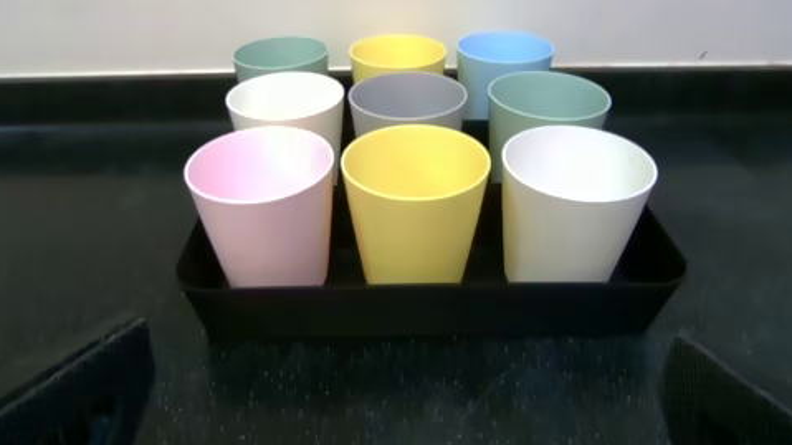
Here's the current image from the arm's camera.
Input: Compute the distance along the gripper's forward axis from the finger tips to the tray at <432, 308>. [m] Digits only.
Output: 0.152
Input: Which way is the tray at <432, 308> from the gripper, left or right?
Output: right
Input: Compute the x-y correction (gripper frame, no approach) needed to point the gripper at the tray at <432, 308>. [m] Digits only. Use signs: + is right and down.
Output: [0.018, 0.103]
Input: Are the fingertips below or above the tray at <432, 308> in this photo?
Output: below
